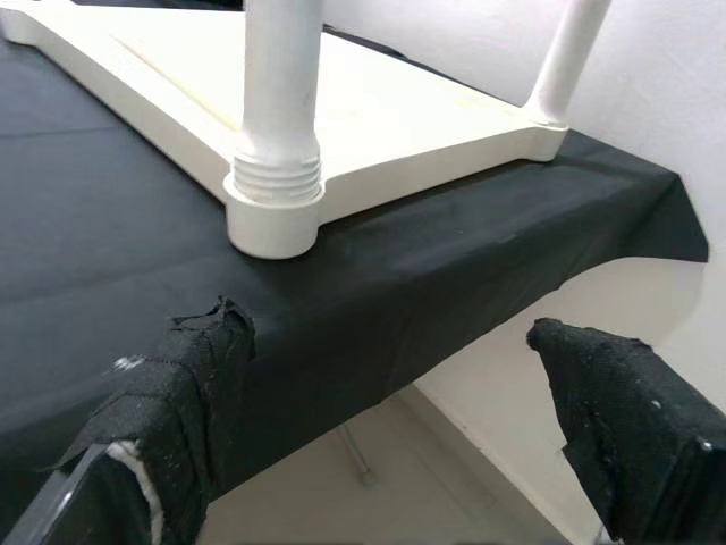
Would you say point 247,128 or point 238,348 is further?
point 247,128

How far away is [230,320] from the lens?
9.4cm

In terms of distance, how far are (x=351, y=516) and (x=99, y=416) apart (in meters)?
0.845

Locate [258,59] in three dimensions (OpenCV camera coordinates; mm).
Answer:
(-49, -92, 198)

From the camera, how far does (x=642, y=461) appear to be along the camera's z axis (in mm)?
70

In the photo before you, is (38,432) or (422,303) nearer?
(38,432)

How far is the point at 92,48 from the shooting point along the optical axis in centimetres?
38.4

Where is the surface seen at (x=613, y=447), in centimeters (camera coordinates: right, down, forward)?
(4.0, 2.9, 7.7)

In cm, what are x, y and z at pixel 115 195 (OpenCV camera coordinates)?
(-14.6, -4.4, 25.9)

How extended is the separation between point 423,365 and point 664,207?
40.1 cm

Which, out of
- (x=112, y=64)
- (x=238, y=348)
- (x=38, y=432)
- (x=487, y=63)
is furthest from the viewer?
(x=487, y=63)

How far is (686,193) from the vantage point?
0.517 m

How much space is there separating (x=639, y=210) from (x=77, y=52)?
0.542 metres

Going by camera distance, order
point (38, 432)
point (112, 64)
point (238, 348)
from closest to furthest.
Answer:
point (238, 348) → point (38, 432) → point (112, 64)

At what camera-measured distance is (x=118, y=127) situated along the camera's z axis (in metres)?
0.332

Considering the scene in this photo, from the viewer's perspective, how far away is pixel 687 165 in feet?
1.684

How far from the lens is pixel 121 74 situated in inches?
13.39

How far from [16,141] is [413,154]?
0.849 feet

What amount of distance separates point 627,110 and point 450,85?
0.694ft

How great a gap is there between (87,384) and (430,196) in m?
0.246

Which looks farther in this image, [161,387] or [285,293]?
[285,293]

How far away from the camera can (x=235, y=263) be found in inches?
8.88

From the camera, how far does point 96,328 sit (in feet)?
0.591
